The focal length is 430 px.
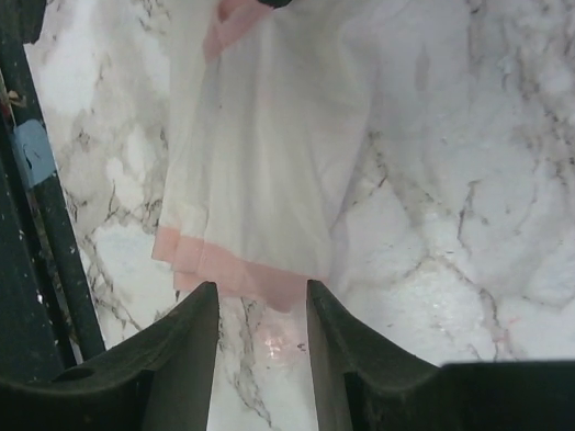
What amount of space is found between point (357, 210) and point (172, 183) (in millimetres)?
87

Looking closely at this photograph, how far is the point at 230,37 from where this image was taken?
0.194 meters

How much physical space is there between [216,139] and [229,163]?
0.50 inches

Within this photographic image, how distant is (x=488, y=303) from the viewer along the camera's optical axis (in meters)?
0.198

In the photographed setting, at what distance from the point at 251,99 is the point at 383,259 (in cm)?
9.5

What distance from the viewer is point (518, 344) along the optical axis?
0.651 feet

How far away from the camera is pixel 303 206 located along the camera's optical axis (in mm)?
194

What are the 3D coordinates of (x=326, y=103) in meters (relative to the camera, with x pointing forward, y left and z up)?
(0.190, -0.017, 0.048)

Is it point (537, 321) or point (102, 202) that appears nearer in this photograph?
point (537, 321)

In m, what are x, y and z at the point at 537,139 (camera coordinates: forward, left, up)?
(0.186, -0.106, 0.032)

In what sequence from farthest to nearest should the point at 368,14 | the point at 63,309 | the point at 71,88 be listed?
the point at 63,309 → the point at 71,88 → the point at 368,14

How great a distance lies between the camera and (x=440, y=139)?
0.627ft

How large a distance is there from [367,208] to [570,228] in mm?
88

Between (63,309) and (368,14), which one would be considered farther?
(63,309)

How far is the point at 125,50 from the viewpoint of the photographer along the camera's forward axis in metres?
0.204

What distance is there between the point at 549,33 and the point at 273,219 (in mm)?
138

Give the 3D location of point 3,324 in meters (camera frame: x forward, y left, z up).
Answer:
(0.234, 0.160, -0.061)

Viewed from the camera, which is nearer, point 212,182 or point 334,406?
point 334,406

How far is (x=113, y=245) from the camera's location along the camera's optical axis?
0.717ft

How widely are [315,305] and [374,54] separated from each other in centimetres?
12.3

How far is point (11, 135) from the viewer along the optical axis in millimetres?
228

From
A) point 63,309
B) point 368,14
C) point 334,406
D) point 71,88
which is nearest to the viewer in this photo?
point 334,406

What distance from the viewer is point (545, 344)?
0.197 metres
